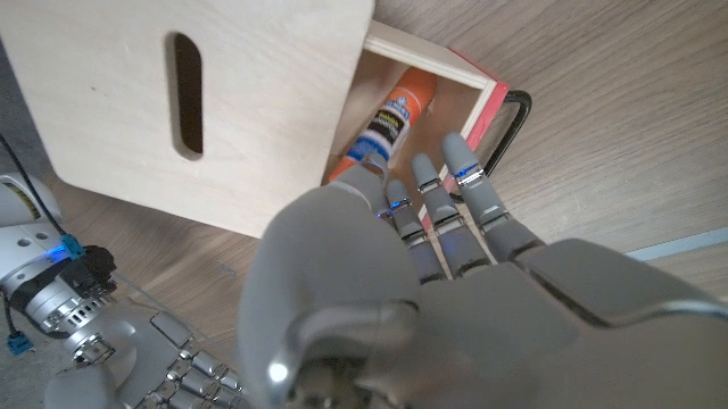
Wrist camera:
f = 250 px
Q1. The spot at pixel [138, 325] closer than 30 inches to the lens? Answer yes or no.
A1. Yes.

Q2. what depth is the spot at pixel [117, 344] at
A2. About 10.7 inches.

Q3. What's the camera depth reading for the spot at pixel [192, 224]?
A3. About 15.2 inches.

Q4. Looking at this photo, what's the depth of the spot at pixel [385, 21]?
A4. About 8.0 inches.

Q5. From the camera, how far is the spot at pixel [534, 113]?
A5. About 8.7 inches.

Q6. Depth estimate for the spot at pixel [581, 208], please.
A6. About 10.2 inches.

